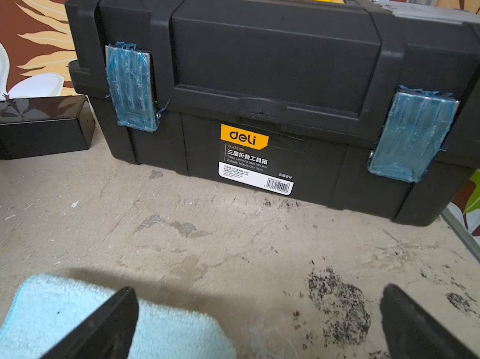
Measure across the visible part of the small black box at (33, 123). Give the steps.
True span: about 7.6 cm
Opposite edges: (30, 98), (37, 155)
Apparent span = sqrt((37 - 30)^2 + (155 - 98)^2) = 57 px
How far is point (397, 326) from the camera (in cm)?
8.2
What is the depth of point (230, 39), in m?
0.20
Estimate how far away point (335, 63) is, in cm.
19.5
